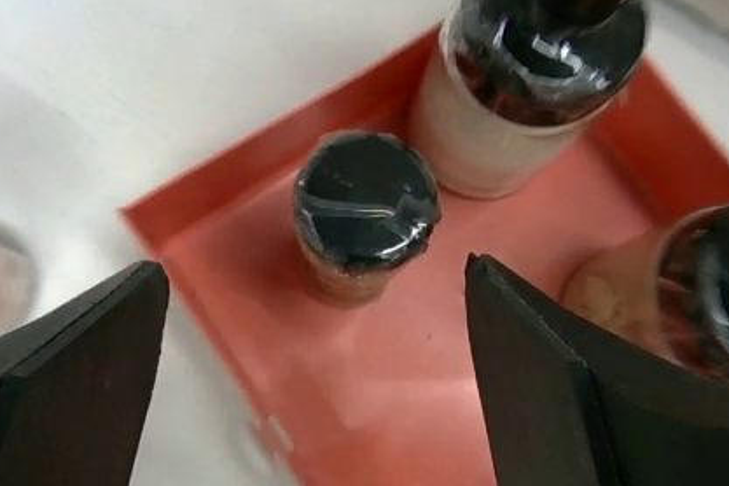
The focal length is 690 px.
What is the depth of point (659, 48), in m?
0.331
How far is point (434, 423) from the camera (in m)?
0.277
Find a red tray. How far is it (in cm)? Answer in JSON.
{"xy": [364, 397], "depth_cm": 27.9}
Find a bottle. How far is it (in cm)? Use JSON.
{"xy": [542, 37], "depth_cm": 19.9}
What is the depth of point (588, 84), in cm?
20.3
